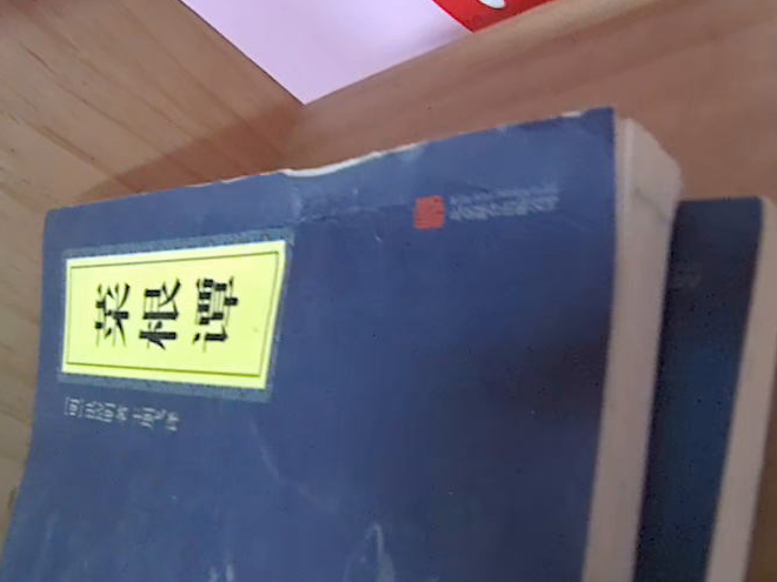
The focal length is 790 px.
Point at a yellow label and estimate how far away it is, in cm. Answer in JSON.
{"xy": [174, 315], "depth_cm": 18.9}
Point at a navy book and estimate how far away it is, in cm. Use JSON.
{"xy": [724, 276], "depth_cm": 12.2}
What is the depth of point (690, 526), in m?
0.112
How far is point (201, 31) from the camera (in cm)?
29.7
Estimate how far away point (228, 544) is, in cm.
15.7
